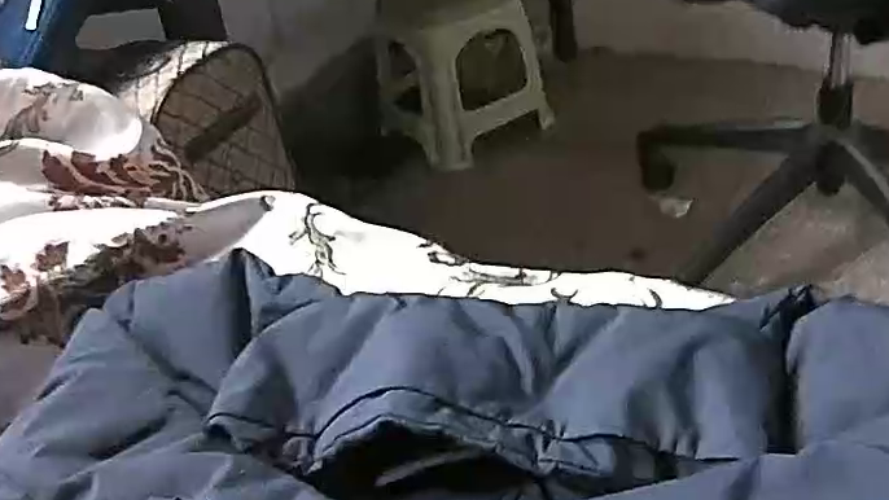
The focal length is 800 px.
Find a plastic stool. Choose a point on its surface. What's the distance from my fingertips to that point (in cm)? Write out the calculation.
Where the fingertips would meet: pixel (543, 492), depth ~ 12.9 cm
Plastic stool: pixel (434, 14), depth ~ 136.2 cm
Forward = object depth - fingertip depth = 136.2 - 12.9 = 123.3 cm
Right of the fingertips ~ -18.3 cm
Down from the fingertips ~ -50.1 cm
Total distance = sqrt(forward**2 + right**2 + down**2) = sqrt(123.3**2 + (-18.3)**2 + (-50.1)**2) = 134.3 cm
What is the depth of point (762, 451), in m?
0.288
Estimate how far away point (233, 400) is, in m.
0.329
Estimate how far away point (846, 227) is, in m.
1.137
